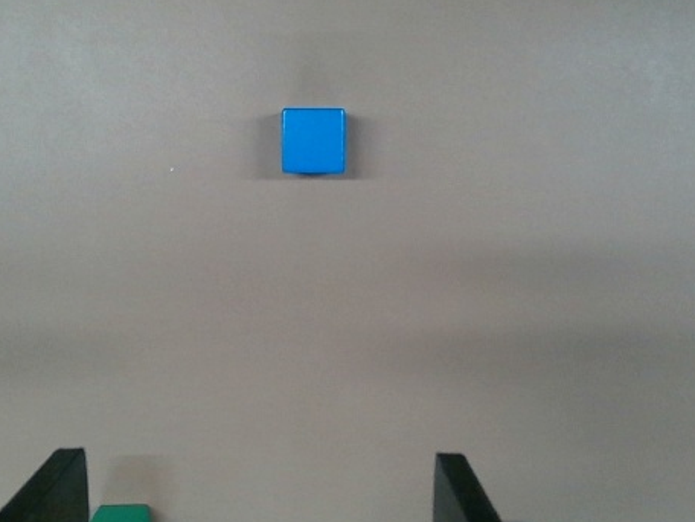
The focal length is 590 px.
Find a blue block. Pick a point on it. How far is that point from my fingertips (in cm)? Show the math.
Where the fingertips would meet: at (266, 467), depth ≈ 16.4 cm
Blue block: at (313, 132), depth ≈ 46.0 cm
Ahead = object depth - fingertip depth = 46.0 - 16.4 = 29.6 cm
Right of the fingertips ≈ 1.7 cm
Down from the fingertips ≈ -15.4 cm
Straight-line distance = √(ahead² + right² + down²) = √(29.6² + 1.7² + (-15.4)²) = 33.4 cm
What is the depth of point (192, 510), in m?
0.578
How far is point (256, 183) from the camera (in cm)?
51.4
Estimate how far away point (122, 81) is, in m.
0.500
